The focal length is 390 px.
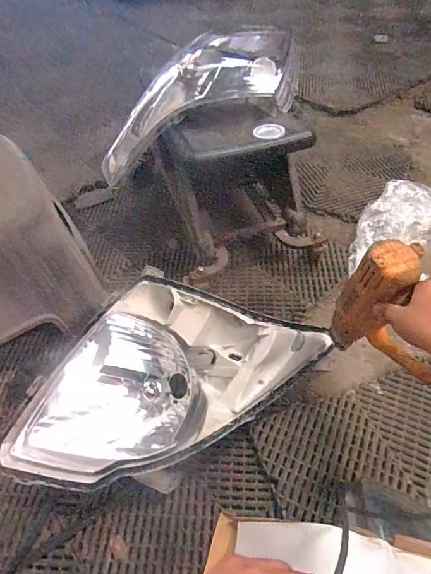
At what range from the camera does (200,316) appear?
2.033 feet

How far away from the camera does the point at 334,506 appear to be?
1.878ft

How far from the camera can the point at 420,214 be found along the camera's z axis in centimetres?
94.8

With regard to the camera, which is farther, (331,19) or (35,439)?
(331,19)

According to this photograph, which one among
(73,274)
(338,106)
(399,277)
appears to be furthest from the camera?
(338,106)

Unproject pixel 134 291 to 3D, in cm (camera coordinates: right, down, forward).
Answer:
(-13.3, 0.8, 63.7)

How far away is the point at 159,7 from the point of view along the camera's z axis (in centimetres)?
201.3

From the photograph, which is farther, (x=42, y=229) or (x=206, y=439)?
(x=42, y=229)

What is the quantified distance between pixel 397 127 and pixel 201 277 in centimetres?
89.3

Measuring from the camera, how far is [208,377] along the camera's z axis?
2.090 feet

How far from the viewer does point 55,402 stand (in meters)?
0.654

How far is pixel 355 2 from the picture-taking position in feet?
5.577

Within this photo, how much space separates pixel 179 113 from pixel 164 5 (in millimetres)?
1725

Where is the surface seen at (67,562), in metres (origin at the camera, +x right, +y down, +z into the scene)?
(-0.213, 0.396, 0.557)

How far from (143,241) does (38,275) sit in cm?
31.2

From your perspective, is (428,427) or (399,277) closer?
(399,277)

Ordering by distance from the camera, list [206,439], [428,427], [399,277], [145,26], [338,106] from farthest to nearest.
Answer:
[145,26] > [338,106] > [428,427] > [206,439] > [399,277]

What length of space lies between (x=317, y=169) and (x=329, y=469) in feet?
2.568

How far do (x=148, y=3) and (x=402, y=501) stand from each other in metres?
2.397

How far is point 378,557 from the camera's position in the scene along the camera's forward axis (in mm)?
429

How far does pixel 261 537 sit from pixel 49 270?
53.7 centimetres

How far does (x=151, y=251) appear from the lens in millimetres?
951

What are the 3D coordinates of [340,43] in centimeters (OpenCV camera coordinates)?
(53.3, -103.4, 164.6)
